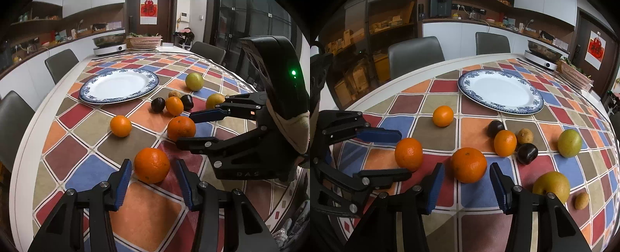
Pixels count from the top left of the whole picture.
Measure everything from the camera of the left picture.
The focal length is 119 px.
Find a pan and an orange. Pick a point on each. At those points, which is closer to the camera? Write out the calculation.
Pan: pixel (110, 40), depth ~ 57.4 cm
Orange: pixel (151, 165), depth ~ 11.5 cm
Compare the depths: 11.5 < 57.4
Closer to the camera: orange
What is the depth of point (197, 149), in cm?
11.9
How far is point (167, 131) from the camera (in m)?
0.166
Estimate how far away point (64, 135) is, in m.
0.178
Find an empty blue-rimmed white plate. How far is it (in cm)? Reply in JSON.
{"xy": [120, 85], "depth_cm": 29.6}
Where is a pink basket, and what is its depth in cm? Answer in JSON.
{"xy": [145, 42], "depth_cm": 62.6}
